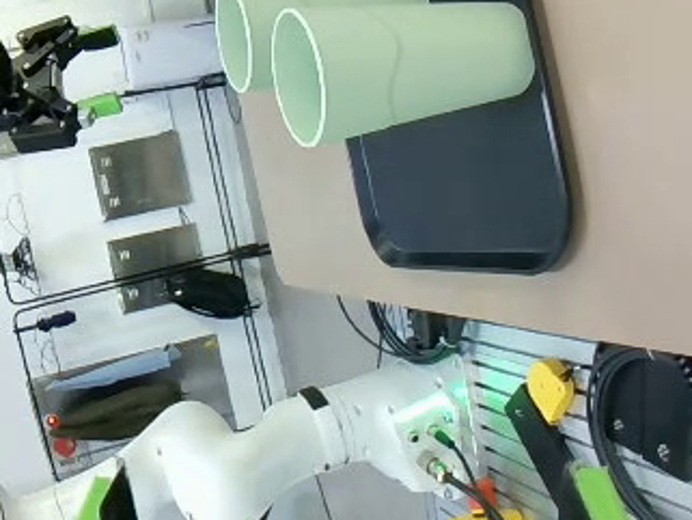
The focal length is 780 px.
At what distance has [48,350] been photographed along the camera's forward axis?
404.1 centimetres

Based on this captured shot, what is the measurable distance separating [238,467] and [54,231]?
11.503ft

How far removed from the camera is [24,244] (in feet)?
13.136

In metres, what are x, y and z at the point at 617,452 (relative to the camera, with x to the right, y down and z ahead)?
(0.270, 0.189, 0.732)

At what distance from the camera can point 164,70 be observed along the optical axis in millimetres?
4184

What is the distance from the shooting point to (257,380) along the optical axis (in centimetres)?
449.2

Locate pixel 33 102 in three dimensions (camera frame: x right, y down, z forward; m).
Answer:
(-0.284, -0.144, 0.667)

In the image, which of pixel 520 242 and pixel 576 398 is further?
pixel 576 398

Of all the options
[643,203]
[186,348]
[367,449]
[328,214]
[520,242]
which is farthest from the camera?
[186,348]

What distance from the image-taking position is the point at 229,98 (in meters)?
4.435

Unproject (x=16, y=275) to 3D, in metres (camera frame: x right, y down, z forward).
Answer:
(-1.782, 0.078, 3.986)

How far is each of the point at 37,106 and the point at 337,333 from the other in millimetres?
2964

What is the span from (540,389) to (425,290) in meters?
0.190

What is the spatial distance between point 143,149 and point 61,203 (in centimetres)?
55.0

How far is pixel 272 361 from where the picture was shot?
14.880 feet

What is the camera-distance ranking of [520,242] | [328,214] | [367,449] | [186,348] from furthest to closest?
[186,348], [367,449], [328,214], [520,242]

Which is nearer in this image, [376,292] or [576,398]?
[576,398]

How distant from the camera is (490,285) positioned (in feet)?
2.048

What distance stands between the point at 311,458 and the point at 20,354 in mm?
3471

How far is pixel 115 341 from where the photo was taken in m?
4.172

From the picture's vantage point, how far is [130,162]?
166.78 inches

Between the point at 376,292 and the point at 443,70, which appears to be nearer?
the point at 443,70

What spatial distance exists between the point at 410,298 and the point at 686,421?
0.290 m
